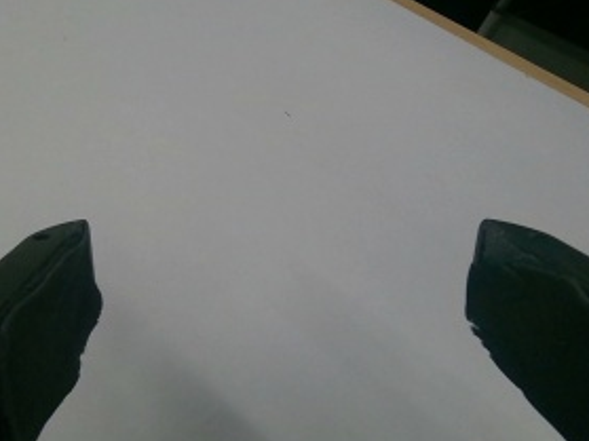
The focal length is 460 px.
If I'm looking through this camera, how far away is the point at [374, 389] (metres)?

0.153 metres

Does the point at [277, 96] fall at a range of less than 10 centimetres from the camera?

No

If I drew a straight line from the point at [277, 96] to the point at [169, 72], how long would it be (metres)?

0.059 metres

